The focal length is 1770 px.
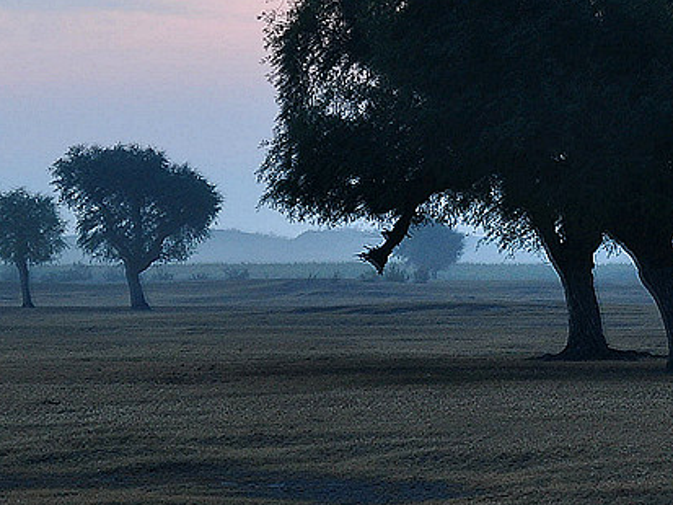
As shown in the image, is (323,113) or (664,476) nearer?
(664,476)

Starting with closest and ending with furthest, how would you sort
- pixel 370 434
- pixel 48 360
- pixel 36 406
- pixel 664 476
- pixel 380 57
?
pixel 664 476 < pixel 370 434 < pixel 36 406 < pixel 380 57 < pixel 48 360

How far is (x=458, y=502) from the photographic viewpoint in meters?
22.2

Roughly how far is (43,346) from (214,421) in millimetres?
39160

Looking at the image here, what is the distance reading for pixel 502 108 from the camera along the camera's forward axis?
45855 millimetres

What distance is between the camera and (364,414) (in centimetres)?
3427

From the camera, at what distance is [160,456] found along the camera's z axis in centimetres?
2766

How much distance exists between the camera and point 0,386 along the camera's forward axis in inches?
1751

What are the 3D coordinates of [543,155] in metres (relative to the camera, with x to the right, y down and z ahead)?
(5.45, -2.55, 46.53)

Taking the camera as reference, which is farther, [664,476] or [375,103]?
[375,103]

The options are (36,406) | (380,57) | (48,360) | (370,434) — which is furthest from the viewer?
(48,360)

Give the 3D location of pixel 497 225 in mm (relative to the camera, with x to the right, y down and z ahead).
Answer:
(4532, -759, 49745)

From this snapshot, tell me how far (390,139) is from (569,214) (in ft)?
17.3

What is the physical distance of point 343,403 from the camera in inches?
1469

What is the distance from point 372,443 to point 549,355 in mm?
26829

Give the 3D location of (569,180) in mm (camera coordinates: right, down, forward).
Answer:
(6036, -1880, 45807)

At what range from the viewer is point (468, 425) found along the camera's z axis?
3122cm

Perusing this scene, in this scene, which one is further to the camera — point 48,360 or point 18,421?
point 48,360

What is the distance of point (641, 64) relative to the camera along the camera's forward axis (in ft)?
153

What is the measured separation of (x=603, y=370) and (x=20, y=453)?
23.0m

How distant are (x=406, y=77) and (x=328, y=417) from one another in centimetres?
1549

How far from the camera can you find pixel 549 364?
51861mm

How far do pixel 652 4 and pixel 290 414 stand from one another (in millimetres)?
17876
